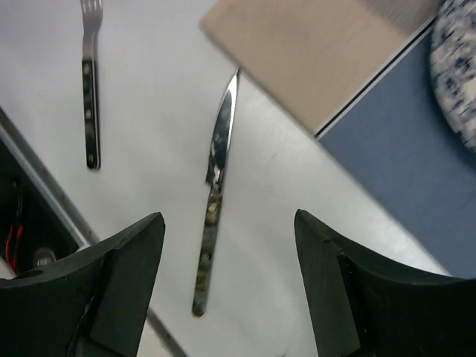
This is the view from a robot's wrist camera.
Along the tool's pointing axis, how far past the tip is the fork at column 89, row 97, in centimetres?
18.5cm.
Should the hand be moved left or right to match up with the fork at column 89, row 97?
Left.
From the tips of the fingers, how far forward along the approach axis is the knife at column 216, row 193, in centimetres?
8.7cm.
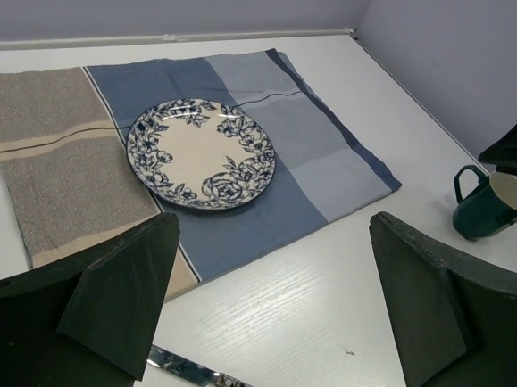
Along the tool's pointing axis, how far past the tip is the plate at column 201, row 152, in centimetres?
28.2cm.
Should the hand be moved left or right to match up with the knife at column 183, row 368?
Left.
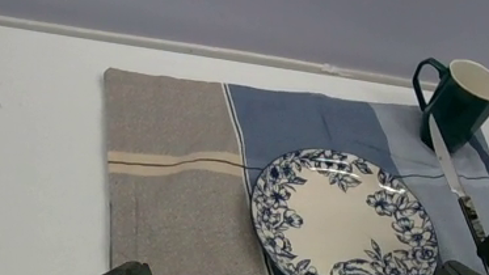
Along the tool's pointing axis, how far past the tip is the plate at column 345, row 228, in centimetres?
26.1cm.
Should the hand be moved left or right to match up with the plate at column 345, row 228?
Right.
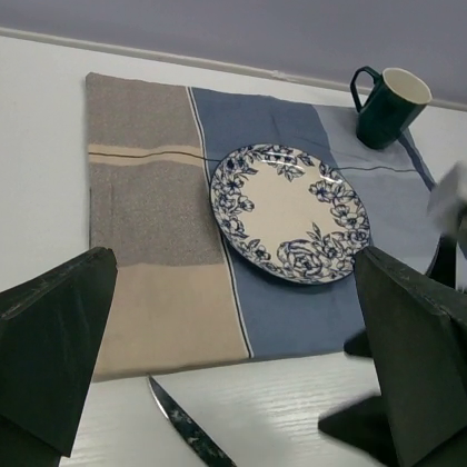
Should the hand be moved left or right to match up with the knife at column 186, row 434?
Left.
